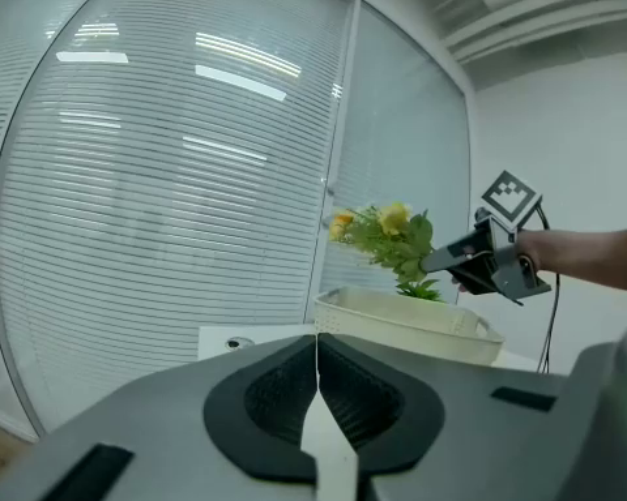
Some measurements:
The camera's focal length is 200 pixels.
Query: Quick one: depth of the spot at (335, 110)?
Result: about 23.4 in
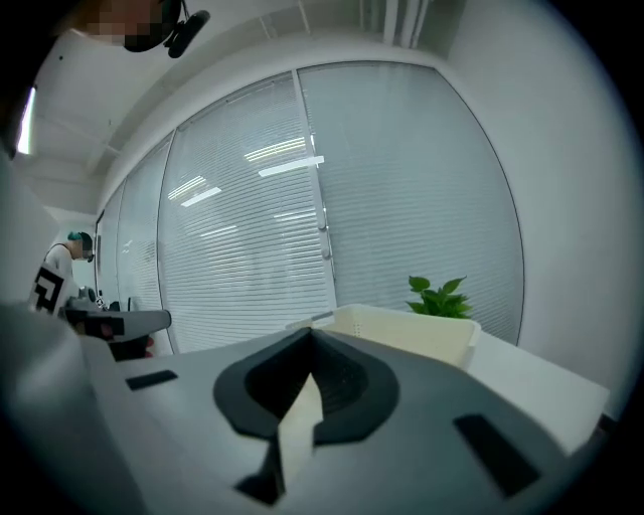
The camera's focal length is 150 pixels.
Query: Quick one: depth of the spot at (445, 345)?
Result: about 8.8 in
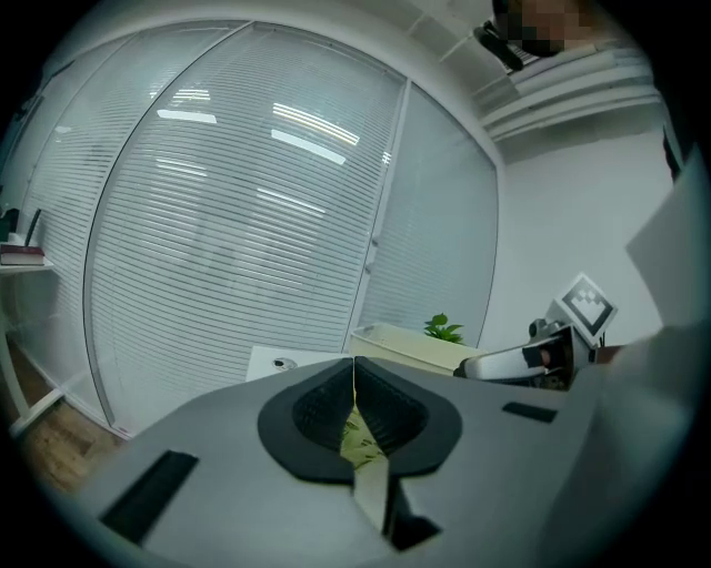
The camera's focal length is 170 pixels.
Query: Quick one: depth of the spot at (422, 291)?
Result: about 29.7 in
